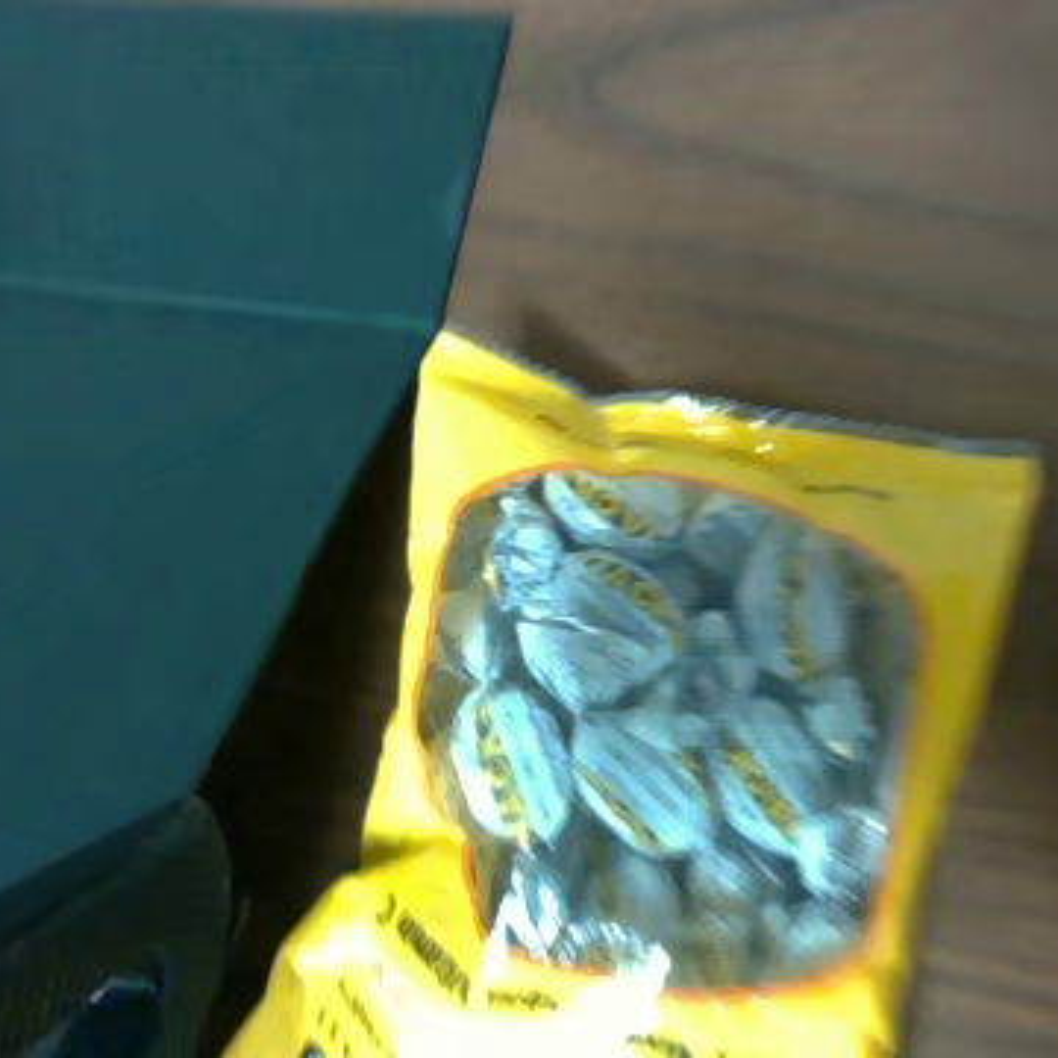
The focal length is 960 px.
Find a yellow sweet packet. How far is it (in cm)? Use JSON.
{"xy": [712, 571], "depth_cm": 15.5}
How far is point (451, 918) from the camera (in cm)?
14.7
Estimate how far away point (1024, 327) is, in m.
0.18
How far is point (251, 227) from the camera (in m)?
0.21
